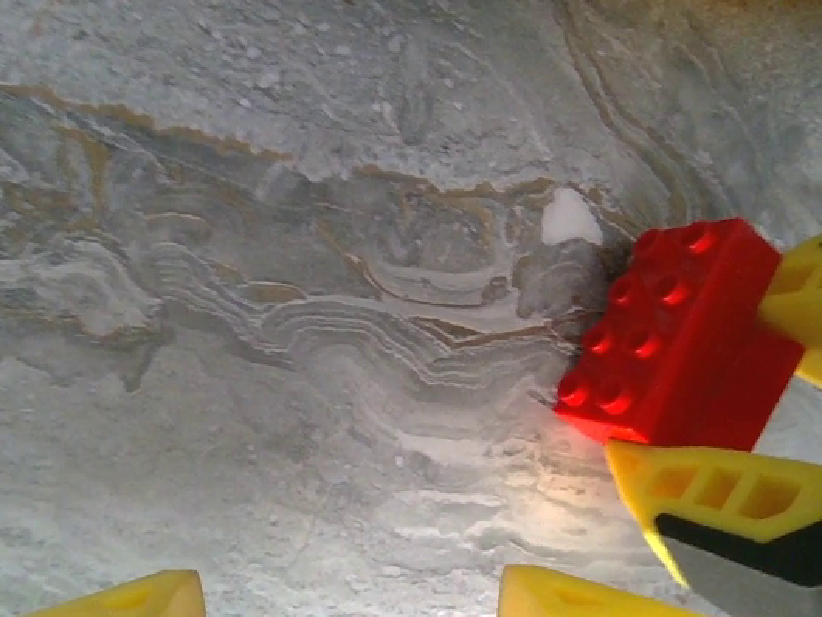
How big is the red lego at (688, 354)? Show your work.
Actual size ≈ 6.3 cm
Endpoints: (642, 442), (754, 232)
Apparent size = √((754 - 642)² + (442 - 232)²) = 238 px
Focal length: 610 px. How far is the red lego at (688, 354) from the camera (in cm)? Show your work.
Depth = focal length · actual size / apparent size = 610 · 6.3 / 238 = 16.1 cm
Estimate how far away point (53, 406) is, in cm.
14.4
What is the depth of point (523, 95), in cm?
17.9
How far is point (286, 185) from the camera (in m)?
0.16
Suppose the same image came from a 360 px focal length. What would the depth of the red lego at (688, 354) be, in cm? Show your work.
Depth = focal length · actual size / apparent size = 360 · 6.3 / 238 = 9.5 cm
